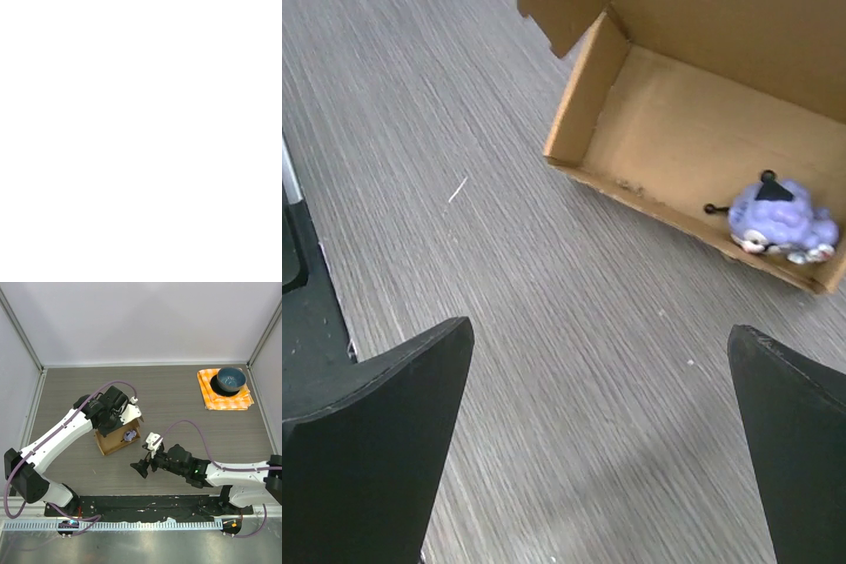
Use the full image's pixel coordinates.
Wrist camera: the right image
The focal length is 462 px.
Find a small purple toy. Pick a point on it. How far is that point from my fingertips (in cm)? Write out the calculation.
Where the fingertips would meet: pixel (597, 337), depth ≈ 14.9 cm
Small purple toy: pixel (780, 219), depth ≈ 23.6 cm
Forward = object depth - fingertip depth = 23.6 - 14.9 = 8.7 cm
Right of the fingertips ≈ 9.3 cm
Down from the fingertips ≈ -5.0 cm
Straight-line distance = √(forward² + right² + down²) = √(8.7² + 9.3² + (-5.0)²) = 13.7 cm
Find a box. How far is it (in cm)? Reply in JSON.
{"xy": [698, 117], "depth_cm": 29.3}
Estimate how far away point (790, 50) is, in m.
0.22
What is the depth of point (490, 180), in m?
0.33
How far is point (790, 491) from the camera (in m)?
0.10
